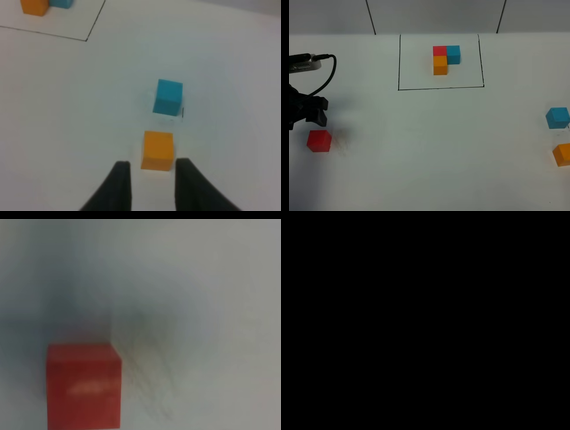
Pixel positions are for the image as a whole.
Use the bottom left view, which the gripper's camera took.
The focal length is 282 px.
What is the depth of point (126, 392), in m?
0.240
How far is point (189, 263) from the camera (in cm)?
21.6
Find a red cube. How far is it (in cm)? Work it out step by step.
Location: (84, 386)
Edges: (46, 387), (121, 387)
Size in the image = 121 - 46 = 75 px
Actual size: about 4.7 cm
Distance from the camera = focal length * actual size / size in the image = 282 * 4.7 / 75 = 17.7 cm
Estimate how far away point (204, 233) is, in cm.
21.1
